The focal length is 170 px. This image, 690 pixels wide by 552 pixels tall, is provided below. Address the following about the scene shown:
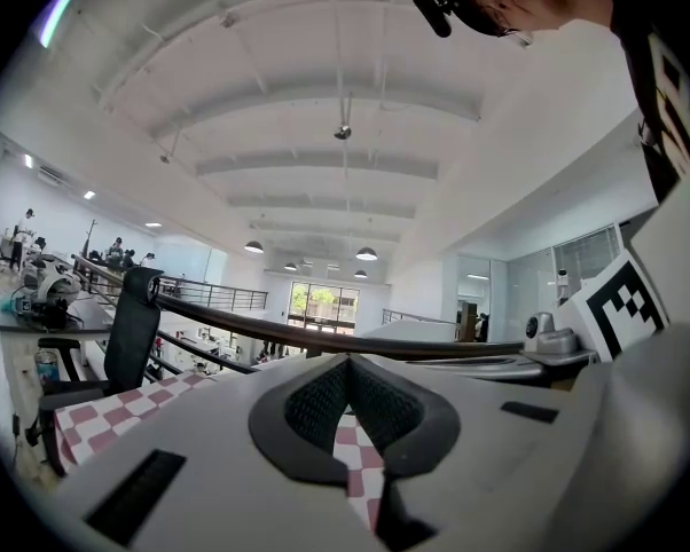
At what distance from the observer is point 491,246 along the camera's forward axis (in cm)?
255.4

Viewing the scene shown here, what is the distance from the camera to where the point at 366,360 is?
0.10 m

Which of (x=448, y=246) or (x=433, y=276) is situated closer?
(x=448, y=246)

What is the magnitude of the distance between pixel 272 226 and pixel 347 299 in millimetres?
3473

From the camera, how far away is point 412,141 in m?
2.27

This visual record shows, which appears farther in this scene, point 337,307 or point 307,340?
point 337,307

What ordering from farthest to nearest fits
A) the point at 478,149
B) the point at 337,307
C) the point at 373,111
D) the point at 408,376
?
the point at 337,307
the point at 373,111
the point at 478,149
the point at 408,376

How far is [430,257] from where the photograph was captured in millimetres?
3370

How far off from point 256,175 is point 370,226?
3285mm

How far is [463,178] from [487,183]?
64.7 cm

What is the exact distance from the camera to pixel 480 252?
287.0 centimetres

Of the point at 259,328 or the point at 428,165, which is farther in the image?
the point at 428,165

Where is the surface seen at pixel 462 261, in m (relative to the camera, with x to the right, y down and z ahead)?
(2.511, -0.294, 3.265)

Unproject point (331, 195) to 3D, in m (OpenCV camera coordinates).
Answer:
(-0.330, -2.001, 4.014)

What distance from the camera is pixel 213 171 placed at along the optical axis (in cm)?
298.9

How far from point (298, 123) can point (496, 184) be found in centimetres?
294.5

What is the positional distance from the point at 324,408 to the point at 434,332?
7.749 feet

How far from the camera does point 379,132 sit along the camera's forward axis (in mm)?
2213

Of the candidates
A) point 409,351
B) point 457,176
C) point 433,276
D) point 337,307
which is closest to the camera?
point 409,351

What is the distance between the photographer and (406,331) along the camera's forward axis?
1.99 m

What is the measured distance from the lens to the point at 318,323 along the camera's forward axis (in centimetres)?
536.5

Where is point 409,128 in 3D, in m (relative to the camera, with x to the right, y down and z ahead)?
(0.989, -2.250, 2.045)

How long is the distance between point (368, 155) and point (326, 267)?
3750 millimetres
